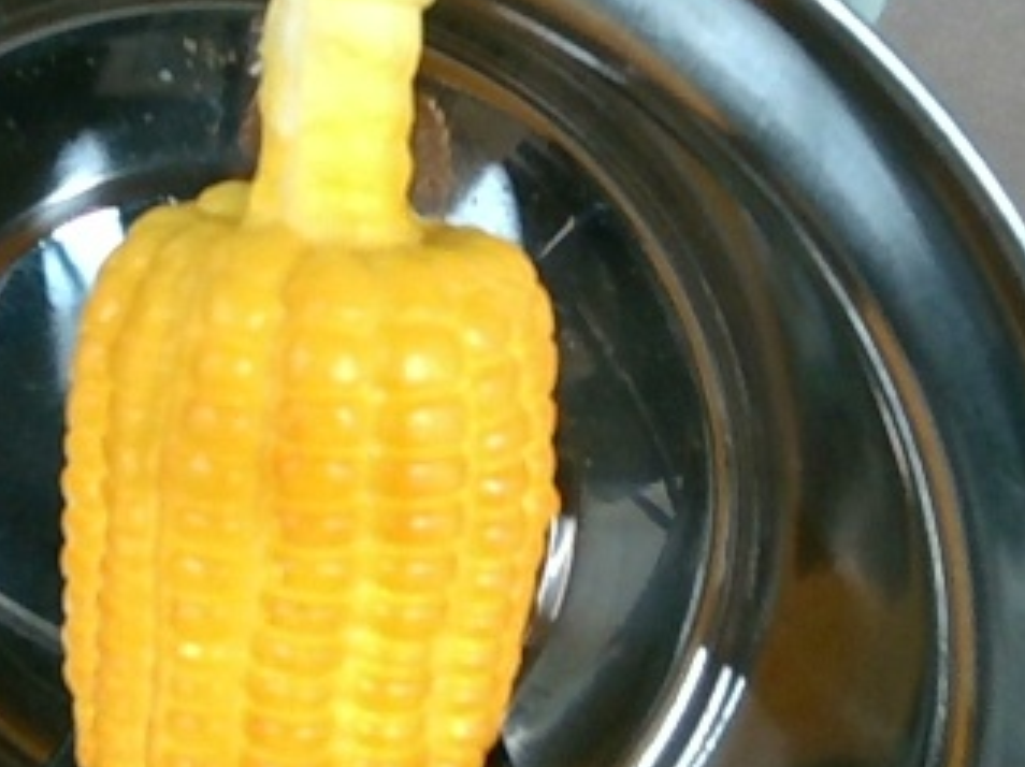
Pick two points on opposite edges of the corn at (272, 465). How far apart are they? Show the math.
Actual size ≈ 4.7 cm
Opposite edges: (66, 465), (556, 465)
Size in the image = 556 - 66 = 490 px
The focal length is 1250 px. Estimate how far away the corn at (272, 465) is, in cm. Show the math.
Depth = focal length * actual size / size in the image = 1250 * 4.7 / 490 = 12.0 cm
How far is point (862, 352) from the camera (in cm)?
15.6
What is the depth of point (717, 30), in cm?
13.6
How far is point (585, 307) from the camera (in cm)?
20.9
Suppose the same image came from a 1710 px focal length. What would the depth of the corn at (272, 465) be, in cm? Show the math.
Depth = focal length * actual size / size in the image = 1710 * 4.7 / 490 = 16.4 cm
